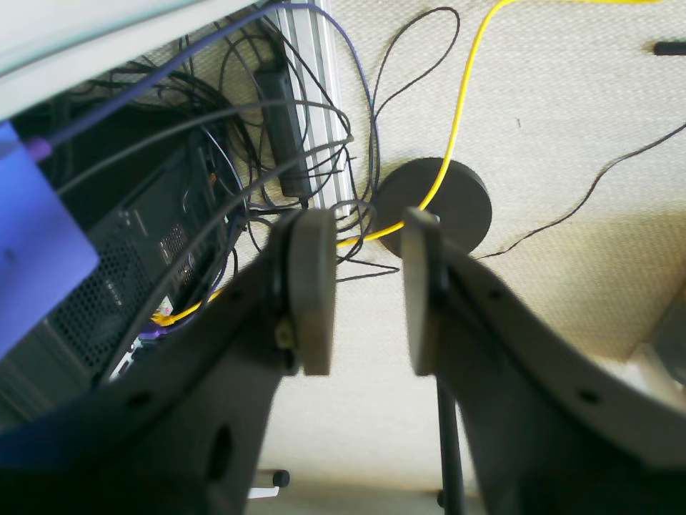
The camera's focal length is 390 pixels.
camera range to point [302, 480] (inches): 63.7
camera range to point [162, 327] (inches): 20.5
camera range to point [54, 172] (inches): 19.3
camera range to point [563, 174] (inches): 24.7
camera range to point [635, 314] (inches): 31.8
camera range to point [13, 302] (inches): 4.2
